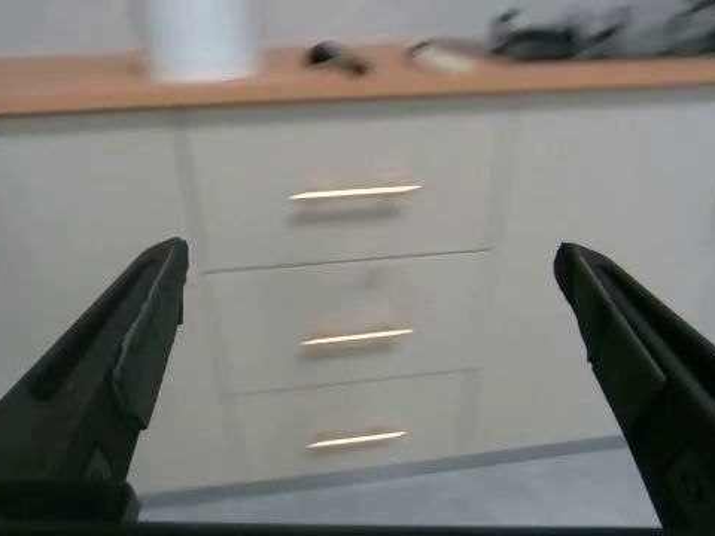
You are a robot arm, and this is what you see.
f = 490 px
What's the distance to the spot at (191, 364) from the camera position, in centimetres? ~68.7 cm.
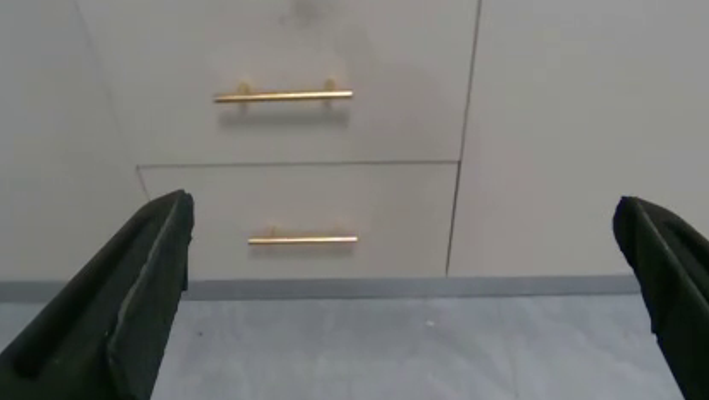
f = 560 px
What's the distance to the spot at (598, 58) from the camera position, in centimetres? ~55.3 cm.
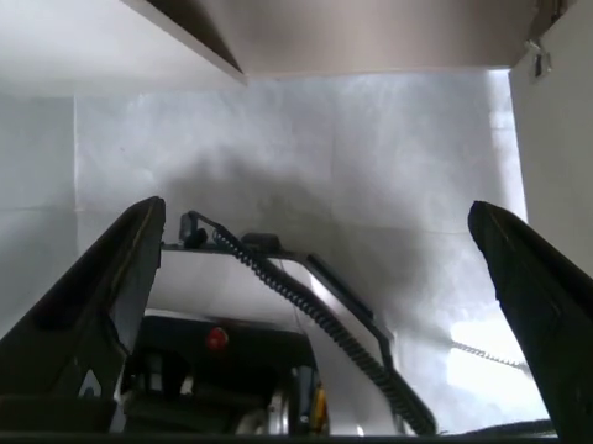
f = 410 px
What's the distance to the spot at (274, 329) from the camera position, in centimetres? ~53.1 cm.
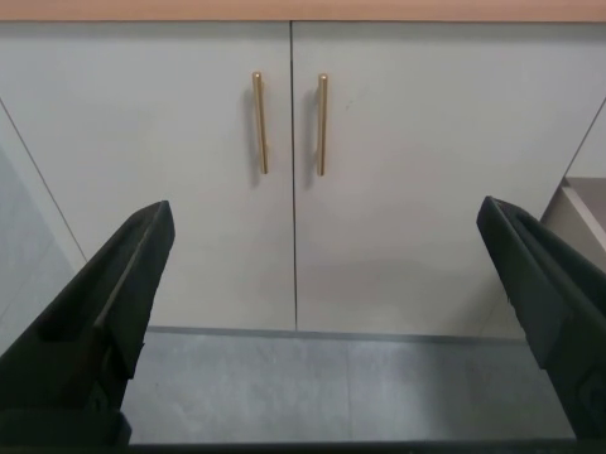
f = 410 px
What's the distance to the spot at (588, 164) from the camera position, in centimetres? ~54.2 cm.
